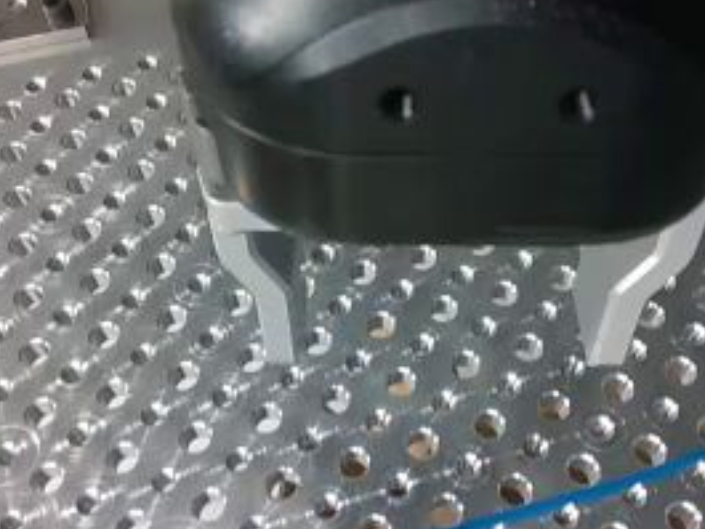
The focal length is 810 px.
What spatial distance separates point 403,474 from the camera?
219mm

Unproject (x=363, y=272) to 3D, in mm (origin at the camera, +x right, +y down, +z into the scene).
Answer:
(3, 3, 257)

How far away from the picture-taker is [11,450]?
225mm

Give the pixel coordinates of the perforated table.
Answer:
(14,397)

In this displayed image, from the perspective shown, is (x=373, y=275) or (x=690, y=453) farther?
(x=373, y=275)

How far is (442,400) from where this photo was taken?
232 mm

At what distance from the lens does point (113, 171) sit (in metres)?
0.28

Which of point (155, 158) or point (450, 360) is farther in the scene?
point (155, 158)

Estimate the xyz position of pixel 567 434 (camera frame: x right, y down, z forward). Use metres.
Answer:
(0.061, 0.048, 0.224)

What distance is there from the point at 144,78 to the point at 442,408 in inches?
6.51

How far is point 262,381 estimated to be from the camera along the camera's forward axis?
235mm

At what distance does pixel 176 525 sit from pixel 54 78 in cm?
17.5

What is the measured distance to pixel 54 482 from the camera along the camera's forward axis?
0.721 ft

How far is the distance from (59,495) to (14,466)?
0.052ft

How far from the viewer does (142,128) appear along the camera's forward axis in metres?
0.29

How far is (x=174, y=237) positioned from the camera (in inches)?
10.36

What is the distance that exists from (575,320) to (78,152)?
17.5cm

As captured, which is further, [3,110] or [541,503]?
[3,110]
